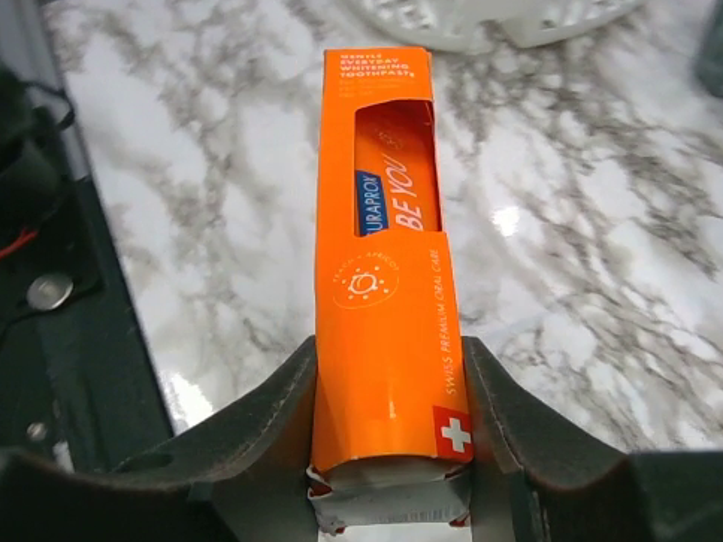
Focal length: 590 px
Operator: Can you estimate how wide the orange toothpaste box actually is in centimetres? Digits only.
Robot: 3.1
